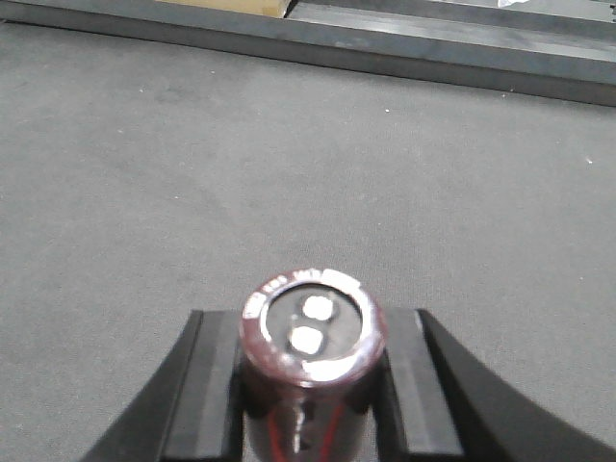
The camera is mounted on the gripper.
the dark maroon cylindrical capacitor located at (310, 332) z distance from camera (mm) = 98
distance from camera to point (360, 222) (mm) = 590
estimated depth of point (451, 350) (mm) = 98
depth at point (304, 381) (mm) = 91
